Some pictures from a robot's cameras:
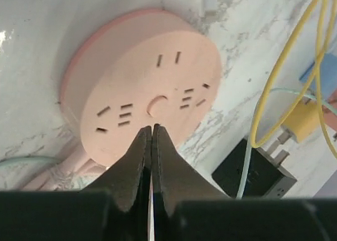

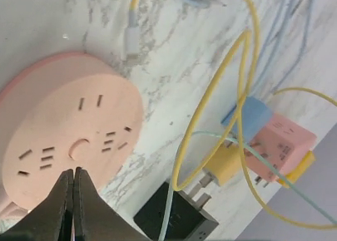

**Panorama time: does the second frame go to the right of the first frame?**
Yes

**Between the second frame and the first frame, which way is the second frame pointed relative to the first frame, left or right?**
Right

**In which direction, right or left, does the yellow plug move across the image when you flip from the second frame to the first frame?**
Right

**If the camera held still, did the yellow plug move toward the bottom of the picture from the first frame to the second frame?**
Yes

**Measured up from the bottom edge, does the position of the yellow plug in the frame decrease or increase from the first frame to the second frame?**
Decrease

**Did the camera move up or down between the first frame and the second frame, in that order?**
Up

